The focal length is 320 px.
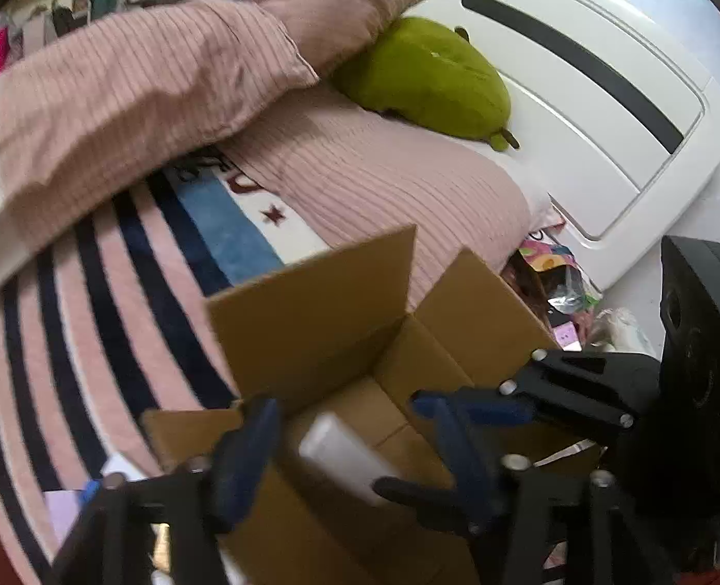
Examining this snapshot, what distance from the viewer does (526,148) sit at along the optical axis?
52.7 cm

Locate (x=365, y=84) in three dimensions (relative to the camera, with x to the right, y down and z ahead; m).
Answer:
(0.010, -0.372, 0.475)

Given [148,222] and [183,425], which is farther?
[148,222]

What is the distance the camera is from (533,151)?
0.521 metres

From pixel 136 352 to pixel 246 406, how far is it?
175 mm

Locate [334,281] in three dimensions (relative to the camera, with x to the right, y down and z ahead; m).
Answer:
(-0.013, -0.006, 0.167)

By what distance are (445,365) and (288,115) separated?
43.6 cm

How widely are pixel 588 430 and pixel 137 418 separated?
0.327 metres

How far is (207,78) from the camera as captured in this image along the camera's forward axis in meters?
0.301

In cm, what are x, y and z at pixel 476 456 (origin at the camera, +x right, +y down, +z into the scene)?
(3.4, 4.7, 7.8)

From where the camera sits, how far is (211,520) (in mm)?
57

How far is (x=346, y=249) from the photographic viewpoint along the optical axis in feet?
0.535

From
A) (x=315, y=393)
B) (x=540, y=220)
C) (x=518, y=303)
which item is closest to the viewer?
(x=518, y=303)

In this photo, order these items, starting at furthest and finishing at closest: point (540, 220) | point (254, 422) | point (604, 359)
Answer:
point (540, 220) → point (604, 359) → point (254, 422)

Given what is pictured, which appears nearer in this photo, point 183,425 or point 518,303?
point 183,425

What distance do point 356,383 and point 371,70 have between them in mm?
502

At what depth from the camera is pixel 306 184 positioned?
0.392 metres

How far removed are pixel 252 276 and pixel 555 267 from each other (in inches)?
15.93

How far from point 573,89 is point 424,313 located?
57.8cm

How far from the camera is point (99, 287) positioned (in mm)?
271

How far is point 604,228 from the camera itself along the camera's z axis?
475 mm

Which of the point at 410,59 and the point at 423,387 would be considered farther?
the point at 410,59

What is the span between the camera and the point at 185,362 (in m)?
0.262
